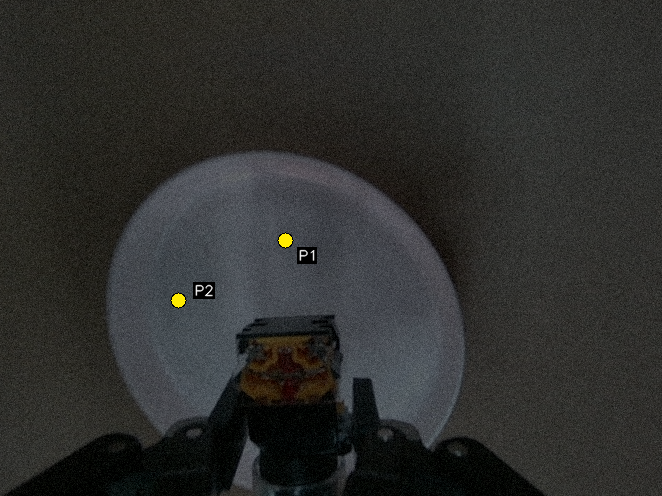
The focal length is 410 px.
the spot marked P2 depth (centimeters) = 22.5
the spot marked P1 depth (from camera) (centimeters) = 20.3
